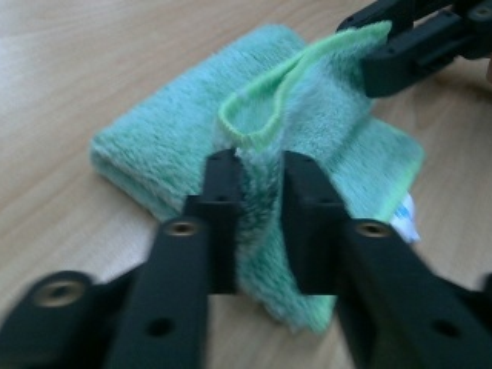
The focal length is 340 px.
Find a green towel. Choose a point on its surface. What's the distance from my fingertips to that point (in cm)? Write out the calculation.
Where the fingertips would meet: at (251, 170), depth ≈ 10.8 cm
Green towel: at (269, 99), depth ≈ 13.6 cm
Forward = object depth - fingertip depth = 13.6 - 10.8 = 2.8 cm
Right of the fingertips ≈ 0.9 cm
Down from the fingertips ≈ -3.0 cm
Distance = √(forward² + right² + down²) = √(2.8² + 0.9² + (-3.0)²) = 4.2 cm
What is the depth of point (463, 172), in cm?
18.8
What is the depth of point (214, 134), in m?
0.130
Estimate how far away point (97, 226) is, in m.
0.140
